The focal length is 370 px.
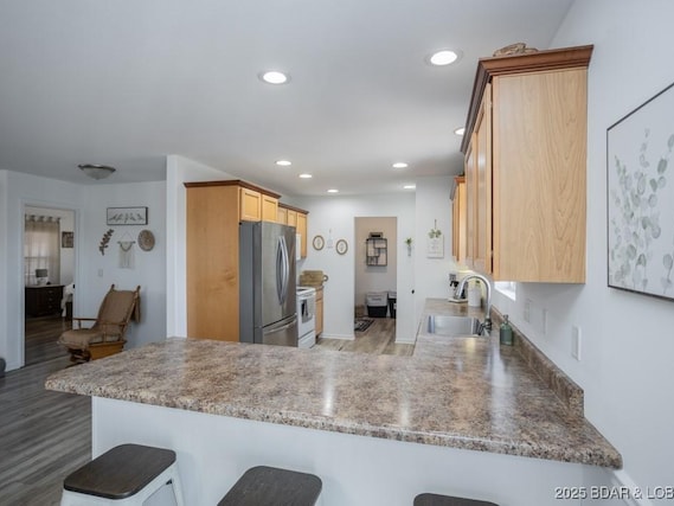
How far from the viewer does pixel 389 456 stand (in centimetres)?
127

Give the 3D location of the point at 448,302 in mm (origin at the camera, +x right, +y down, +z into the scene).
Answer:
(1292, 577, 4306)

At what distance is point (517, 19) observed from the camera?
154 cm

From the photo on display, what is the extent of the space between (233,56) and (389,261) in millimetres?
7136

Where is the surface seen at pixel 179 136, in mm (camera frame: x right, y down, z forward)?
(-1337, -986, 3175)

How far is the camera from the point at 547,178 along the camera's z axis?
4.07 ft

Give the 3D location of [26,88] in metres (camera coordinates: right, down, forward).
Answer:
(-1.84, -0.98, 2.23)

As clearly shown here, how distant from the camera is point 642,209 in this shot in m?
0.87

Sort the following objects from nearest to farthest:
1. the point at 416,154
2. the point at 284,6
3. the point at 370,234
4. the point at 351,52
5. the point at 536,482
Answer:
the point at 536,482 < the point at 284,6 < the point at 351,52 < the point at 416,154 < the point at 370,234

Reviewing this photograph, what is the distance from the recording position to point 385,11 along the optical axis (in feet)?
4.90

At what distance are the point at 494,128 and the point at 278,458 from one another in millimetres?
1416

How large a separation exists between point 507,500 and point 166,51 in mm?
2326

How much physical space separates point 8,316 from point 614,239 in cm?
595

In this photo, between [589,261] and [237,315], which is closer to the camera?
[589,261]

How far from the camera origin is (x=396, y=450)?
1264 millimetres

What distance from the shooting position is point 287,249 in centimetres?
443

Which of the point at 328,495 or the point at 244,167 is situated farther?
the point at 244,167

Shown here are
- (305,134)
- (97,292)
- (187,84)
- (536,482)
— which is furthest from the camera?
(97,292)

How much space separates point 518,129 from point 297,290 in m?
4.48

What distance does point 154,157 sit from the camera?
3.85m

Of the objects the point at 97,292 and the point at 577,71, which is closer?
the point at 577,71

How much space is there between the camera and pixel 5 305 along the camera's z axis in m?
4.53

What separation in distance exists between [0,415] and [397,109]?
4247 mm
